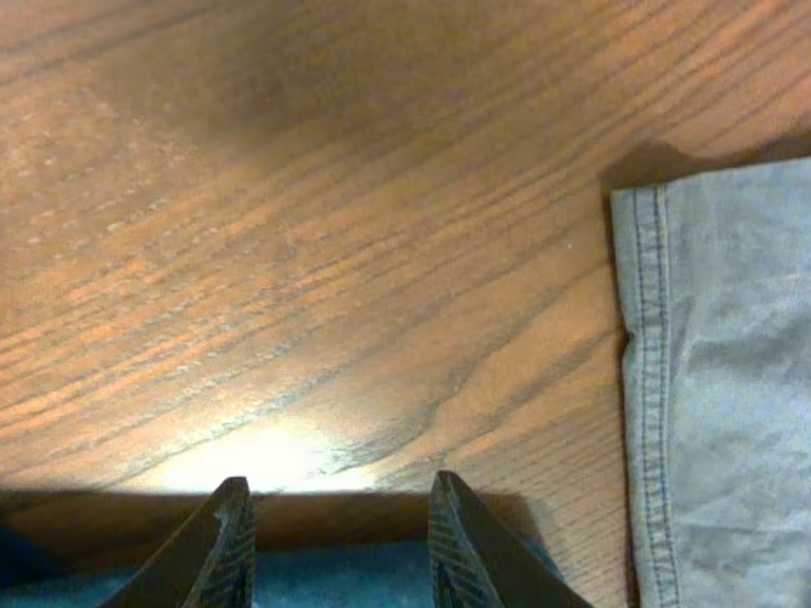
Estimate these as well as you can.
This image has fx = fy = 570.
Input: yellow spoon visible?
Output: No.
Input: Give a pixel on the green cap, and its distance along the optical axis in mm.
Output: No green cap in view.
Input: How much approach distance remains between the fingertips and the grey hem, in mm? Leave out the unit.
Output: 116
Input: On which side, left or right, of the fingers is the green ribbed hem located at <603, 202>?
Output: No green ribbed hem in view.
